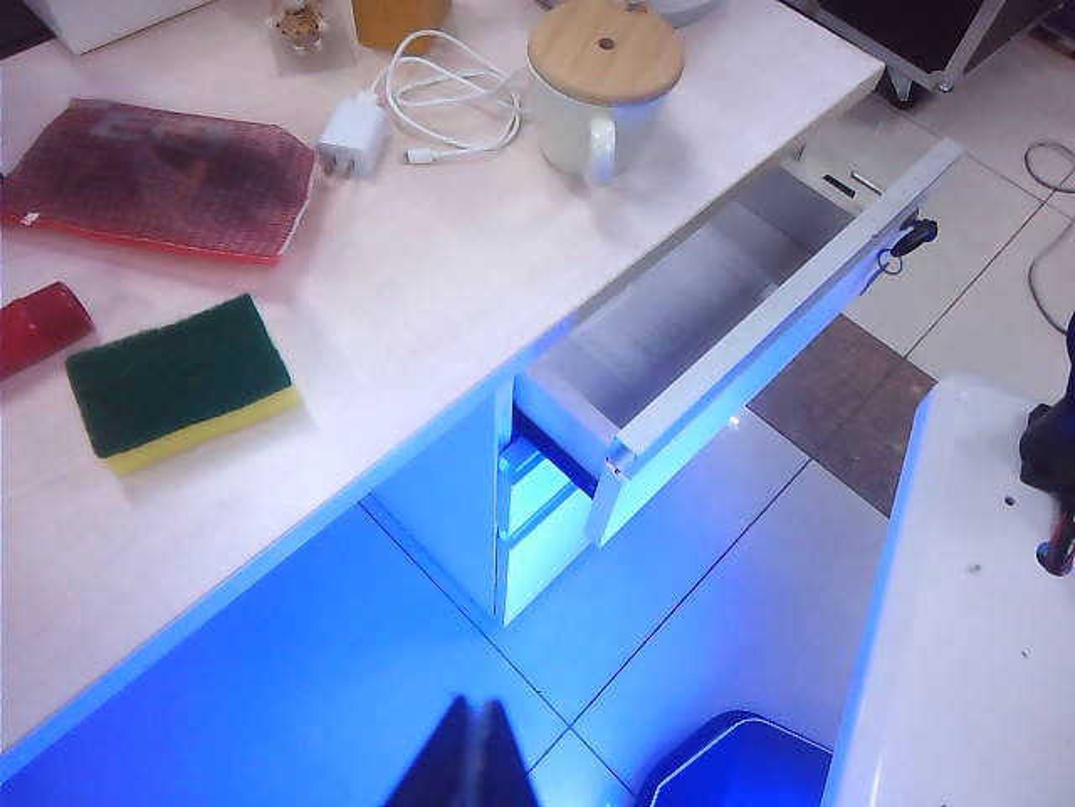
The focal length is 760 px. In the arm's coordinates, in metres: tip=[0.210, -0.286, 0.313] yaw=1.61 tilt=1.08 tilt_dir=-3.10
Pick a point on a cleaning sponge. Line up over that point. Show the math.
Cleaning sponge: pixel (182, 379)
Spot straight below the gripper: below the picture
Error right in the picture: about -0.191 m
Error up in the picture: about 0.213 m
Picture right, in the arm's axes = (cos(yaw), sin(yaw)) = (cos(1.61), sin(1.61)) = (-0.039, 0.999)
Picture up, in the arm's axes = (-sin(yaw), cos(yaw)) = (-0.999, -0.039)
Move = error right * picture right + error up * picture up = -0.191 * (-0.039, 0.999) + 0.213 * (-0.999, -0.039) = (-0.205, -0.199) m
Target = tip + move = (0.210, -0.286) + (-0.205, -0.199) = (0.005, -0.485) m
Length of the move = sqrt((-0.205)^2 + (-0.199)^2) = 0.286 m
Already lined up (within 0.02 m)? 0.286 >= 0.02, so no
